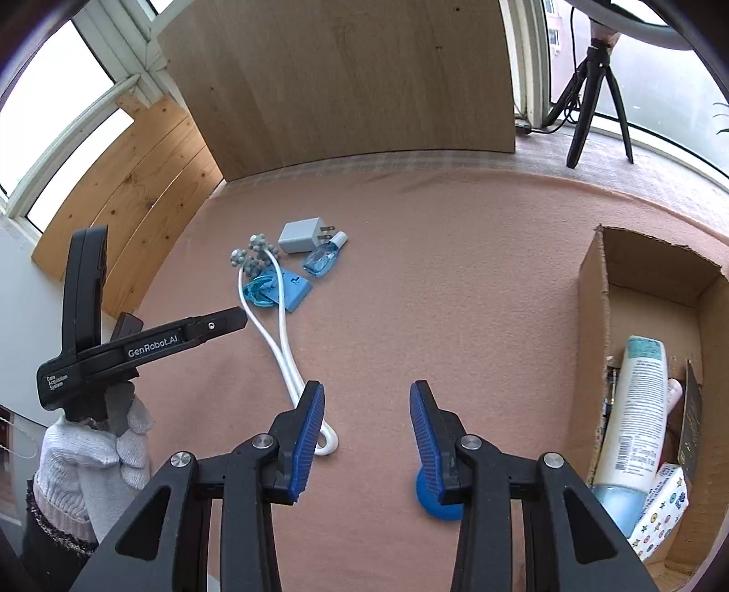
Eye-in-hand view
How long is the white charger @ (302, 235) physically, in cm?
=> Roughly 6.4 centimetres at its longest.
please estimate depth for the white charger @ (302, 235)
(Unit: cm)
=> The white charger @ (302, 235) sits about 29.3 centimetres away.
